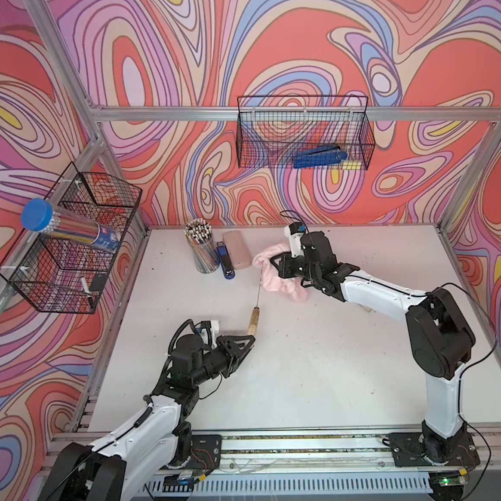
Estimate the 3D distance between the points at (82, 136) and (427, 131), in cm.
103.1
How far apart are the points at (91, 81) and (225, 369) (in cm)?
84.0
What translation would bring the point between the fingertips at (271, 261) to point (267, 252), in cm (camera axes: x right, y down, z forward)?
-1.2, -2.5, -2.1
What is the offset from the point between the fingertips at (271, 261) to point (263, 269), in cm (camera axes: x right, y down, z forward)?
-2.2, 2.4, -1.3
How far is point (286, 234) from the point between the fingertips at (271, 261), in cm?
10.8
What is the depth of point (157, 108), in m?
0.912
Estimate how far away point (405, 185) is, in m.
1.139
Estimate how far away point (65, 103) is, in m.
0.827
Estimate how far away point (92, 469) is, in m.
0.450
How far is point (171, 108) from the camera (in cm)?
91.1
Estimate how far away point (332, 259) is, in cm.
74.0
